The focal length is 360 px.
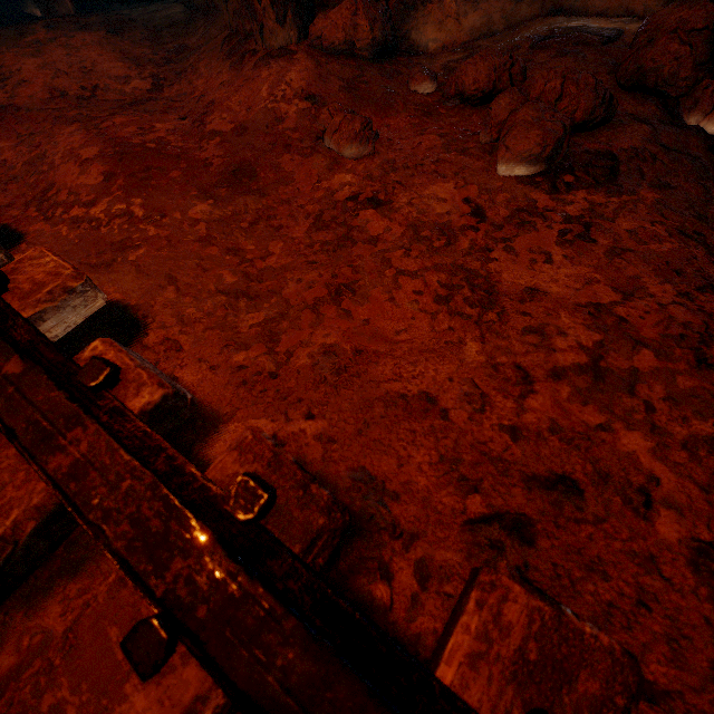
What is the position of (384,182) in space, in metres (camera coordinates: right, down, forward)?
(0.10, -0.62, 1.28)

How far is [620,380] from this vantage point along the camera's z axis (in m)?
0.74

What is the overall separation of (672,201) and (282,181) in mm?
1304

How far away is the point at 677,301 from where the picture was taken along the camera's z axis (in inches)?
34.2

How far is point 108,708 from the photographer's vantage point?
1.40 ft

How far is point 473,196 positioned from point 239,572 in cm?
120

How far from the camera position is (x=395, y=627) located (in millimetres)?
549

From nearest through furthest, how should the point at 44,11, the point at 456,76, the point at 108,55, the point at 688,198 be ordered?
the point at 688,198 < the point at 456,76 < the point at 108,55 < the point at 44,11

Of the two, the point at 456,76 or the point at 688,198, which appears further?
the point at 456,76

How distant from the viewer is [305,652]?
14.7 inches

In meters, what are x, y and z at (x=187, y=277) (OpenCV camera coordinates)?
(-0.54, -0.26, 1.14)

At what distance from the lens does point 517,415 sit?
0.73 meters

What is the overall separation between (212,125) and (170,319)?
3.72 ft

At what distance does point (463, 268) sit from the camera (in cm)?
102

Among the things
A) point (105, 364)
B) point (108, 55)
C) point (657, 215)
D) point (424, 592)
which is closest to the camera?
point (424, 592)

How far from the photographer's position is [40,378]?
1.91 feet

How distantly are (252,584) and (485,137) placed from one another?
1.48 metres

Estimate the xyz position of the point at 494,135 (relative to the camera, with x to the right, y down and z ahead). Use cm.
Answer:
(49, -78, 126)

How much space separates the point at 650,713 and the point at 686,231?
45.1 inches

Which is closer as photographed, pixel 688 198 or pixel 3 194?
pixel 688 198

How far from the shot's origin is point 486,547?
0.58 metres

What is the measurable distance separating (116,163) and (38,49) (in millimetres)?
1770

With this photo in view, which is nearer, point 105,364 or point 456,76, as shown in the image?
point 105,364
